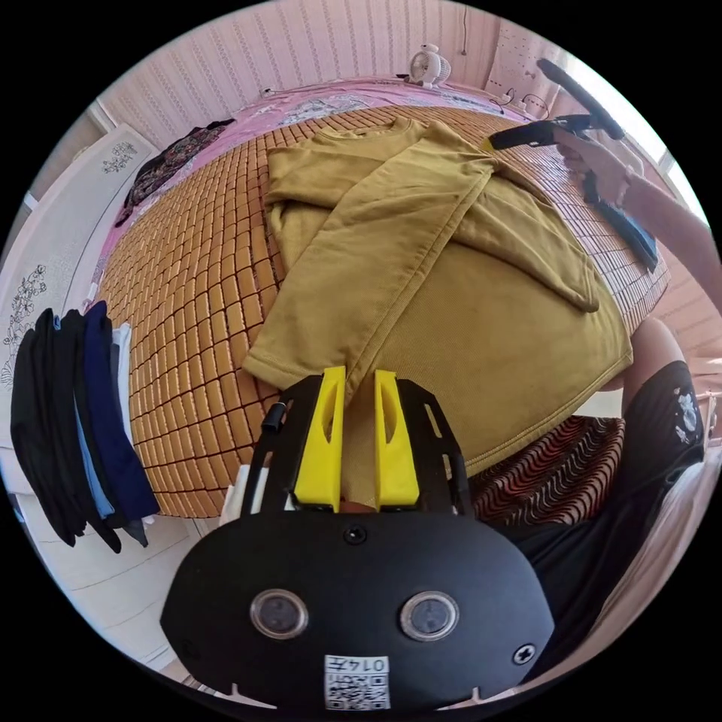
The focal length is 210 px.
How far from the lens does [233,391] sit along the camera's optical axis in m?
0.181

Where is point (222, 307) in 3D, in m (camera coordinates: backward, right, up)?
(-0.196, -0.155, 0.066)

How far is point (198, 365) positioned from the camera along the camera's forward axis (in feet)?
0.616

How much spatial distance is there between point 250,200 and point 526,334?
0.402 m

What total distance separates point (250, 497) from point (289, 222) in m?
0.261

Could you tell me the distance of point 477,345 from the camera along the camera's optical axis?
172mm

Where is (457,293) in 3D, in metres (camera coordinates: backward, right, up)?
(-0.180, 0.087, 0.070)

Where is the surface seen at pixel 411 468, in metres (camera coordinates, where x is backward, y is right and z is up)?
(-0.069, 0.017, -0.035)

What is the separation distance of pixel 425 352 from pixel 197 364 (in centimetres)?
23.3

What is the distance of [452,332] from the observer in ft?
0.571

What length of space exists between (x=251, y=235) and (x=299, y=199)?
0.075 meters

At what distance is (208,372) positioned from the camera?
0.610 feet

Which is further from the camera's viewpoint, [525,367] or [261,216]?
[261,216]

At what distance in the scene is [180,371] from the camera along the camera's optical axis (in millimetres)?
189

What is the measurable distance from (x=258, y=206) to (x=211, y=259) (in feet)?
0.335

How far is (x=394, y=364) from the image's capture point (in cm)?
17.0

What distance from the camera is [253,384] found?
0.180 m

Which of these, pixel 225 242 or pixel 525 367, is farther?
pixel 225 242

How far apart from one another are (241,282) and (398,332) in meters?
0.176

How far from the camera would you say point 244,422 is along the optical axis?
17.6 centimetres
